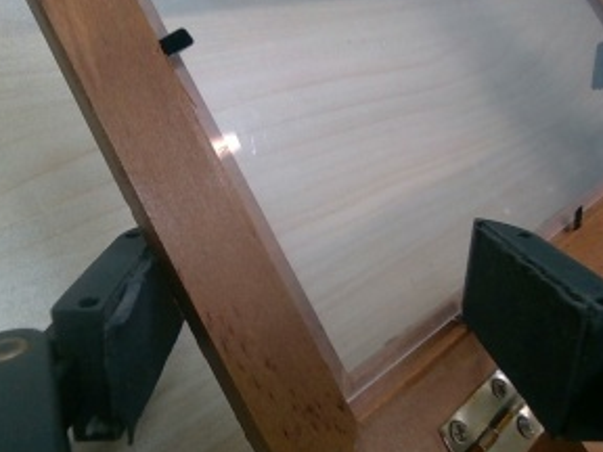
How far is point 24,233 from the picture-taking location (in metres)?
0.116

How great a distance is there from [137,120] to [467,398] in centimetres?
7.9

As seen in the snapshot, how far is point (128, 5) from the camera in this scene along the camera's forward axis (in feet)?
0.265

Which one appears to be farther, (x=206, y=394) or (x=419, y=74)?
(x=419, y=74)

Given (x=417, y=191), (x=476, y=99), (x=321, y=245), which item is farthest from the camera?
(x=476, y=99)

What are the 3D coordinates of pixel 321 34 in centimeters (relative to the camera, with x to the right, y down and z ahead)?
(0.9, -8.9, 21.0)

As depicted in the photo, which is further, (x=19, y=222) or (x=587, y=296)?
(x=19, y=222)

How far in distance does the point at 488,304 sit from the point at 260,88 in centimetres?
12.3

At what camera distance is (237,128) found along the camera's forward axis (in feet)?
0.538

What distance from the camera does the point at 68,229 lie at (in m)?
0.121

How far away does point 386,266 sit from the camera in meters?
0.168

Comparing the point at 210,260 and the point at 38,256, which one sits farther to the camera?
the point at 38,256

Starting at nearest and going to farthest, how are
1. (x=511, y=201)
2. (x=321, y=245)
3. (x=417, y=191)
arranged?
1. (x=321, y=245)
2. (x=417, y=191)
3. (x=511, y=201)

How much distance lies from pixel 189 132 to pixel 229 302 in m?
0.031

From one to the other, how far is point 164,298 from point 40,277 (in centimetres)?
5.3

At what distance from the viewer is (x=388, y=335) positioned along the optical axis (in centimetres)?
15.6

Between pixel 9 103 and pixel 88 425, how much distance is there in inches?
4.17

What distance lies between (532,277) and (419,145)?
0.140m

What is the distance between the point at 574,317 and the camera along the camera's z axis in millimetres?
68

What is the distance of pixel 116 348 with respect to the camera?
6.5cm

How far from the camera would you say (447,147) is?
0.217m

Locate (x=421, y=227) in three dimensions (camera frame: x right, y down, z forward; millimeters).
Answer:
(48, 0, 186)

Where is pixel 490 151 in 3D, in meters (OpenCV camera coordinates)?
(0.095, -0.037, 0.232)
